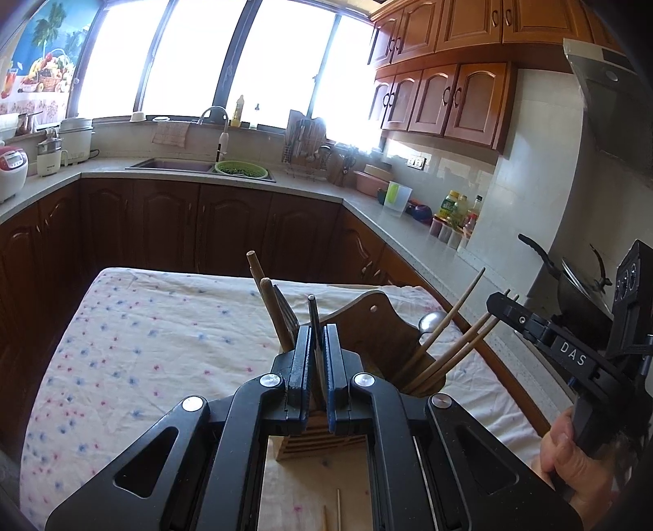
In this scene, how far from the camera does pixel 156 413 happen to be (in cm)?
20.8

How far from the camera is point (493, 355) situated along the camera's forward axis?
16.64 inches

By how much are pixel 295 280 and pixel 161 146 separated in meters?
1.24

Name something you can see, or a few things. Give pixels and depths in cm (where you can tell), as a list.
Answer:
- dark metal utensil handle (313, 323)
- wooden utensil holder (323, 443): 20.1 cm
- white flowered cloth (143, 347): 28.0 cm
- metal spoon (433, 323): 23.7 cm
- wok (571, 282)
- fork (286, 311)

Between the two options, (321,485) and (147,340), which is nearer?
(321,485)

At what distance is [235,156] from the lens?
1.45 m

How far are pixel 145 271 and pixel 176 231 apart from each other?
798mm

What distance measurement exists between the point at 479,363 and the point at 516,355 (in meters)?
0.09

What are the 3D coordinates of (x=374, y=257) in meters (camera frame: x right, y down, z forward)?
(0.229, -0.043, 0.943)

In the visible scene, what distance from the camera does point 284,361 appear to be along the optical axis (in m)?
0.10

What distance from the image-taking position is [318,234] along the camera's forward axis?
132.0cm

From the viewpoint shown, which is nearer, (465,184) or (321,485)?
(321,485)

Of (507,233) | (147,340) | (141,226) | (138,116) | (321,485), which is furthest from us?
(138,116)

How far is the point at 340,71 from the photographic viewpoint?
149.5cm

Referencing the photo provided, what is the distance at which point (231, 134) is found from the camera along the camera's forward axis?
138.8 cm

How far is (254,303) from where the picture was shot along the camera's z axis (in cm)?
43.3

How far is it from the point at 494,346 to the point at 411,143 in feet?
5.19

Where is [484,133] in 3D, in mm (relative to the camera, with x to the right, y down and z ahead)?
(651, -515, 697)
